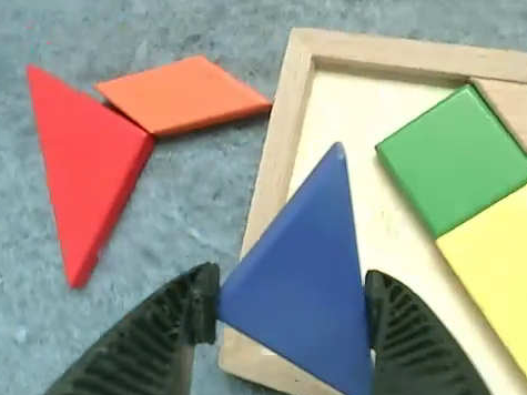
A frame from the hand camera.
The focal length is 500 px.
### Before I do anything, I need to know how wide the green square is.
about 1.4 inches

### need distance the blue wooden triangle seen at (300, 275) to the green square seen at (455, 154)
about 2.9 inches

### From where the camera stands, is the orange parallelogram or the blue wooden triangle seen at (300, 275) closer?
the blue wooden triangle

